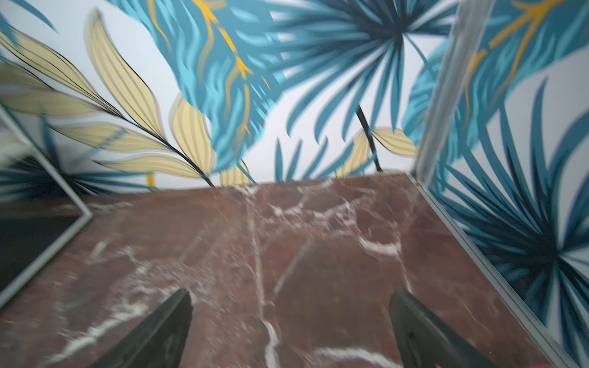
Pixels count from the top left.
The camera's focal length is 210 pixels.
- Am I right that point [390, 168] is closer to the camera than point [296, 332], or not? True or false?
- False.
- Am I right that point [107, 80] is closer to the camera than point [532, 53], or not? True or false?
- False.
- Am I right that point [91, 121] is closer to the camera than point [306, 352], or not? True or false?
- False.
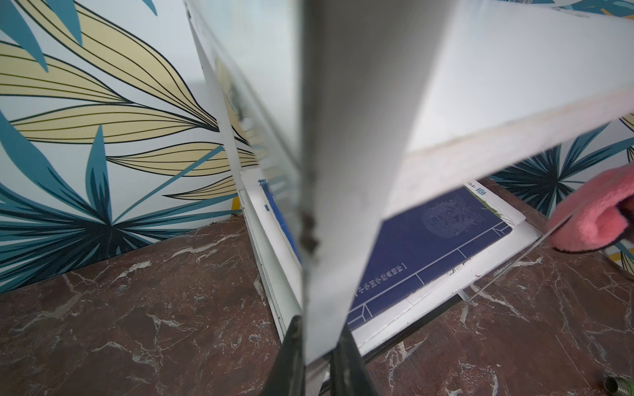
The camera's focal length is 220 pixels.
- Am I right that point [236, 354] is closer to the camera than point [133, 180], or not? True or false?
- True.
